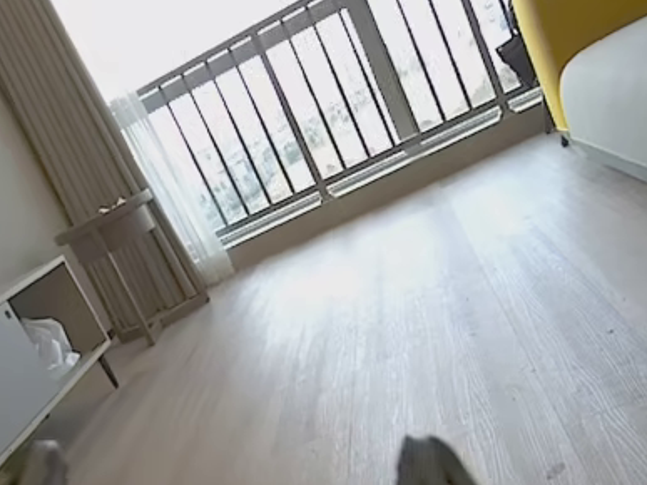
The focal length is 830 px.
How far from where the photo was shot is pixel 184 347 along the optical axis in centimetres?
271.2

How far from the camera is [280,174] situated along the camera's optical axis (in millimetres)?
3582

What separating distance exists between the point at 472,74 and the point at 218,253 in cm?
124.1

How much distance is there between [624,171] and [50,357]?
63.48 inches

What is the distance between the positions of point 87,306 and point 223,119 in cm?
127.8

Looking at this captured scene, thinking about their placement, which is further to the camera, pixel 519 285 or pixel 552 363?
pixel 519 285

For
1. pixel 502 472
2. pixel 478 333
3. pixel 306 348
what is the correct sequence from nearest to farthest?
1. pixel 502 472
2. pixel 478 333
3. pixel 306 348

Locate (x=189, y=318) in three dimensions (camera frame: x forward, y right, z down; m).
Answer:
(3.087, -0.503, 0.291)

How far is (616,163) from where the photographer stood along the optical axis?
2.220 meters

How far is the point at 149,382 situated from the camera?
2.497m

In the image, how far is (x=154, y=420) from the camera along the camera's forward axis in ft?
7.008

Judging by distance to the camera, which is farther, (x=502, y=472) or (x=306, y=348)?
(x=306, y=348)

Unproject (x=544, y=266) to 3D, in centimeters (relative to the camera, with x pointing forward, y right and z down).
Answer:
(191.0, 48.5, 6.0)

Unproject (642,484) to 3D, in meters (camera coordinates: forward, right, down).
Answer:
(1.043, 0.391, 0.300)

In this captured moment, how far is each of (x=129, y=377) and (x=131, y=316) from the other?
0.478 metres

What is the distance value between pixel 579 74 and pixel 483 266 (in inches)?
23.24

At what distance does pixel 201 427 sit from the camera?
6.344ft

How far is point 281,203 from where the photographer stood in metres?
3.581

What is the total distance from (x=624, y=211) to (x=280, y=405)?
912 mm

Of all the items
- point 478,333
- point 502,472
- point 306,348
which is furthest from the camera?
point 306,348

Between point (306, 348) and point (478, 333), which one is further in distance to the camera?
point (306, 348)

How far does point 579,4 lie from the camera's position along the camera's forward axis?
2.504m

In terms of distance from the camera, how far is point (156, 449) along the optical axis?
1913mm
